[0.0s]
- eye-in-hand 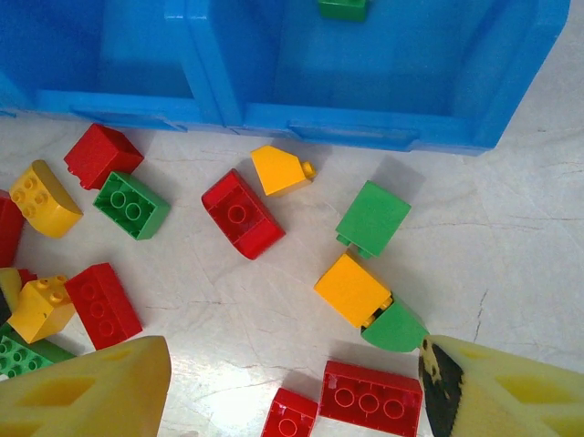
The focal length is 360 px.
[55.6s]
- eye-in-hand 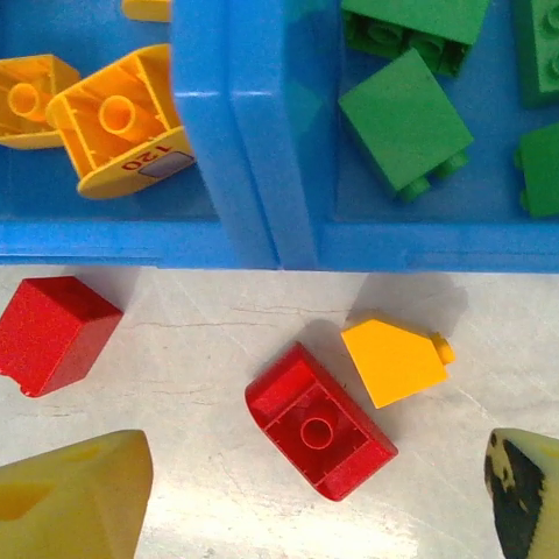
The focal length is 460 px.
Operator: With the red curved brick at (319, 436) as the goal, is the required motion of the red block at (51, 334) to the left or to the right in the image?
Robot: right
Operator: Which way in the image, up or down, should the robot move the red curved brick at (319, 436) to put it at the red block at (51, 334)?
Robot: up
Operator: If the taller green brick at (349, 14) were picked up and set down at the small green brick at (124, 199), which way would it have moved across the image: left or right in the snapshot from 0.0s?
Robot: left
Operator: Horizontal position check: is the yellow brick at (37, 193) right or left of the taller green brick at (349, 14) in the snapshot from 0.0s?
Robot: left
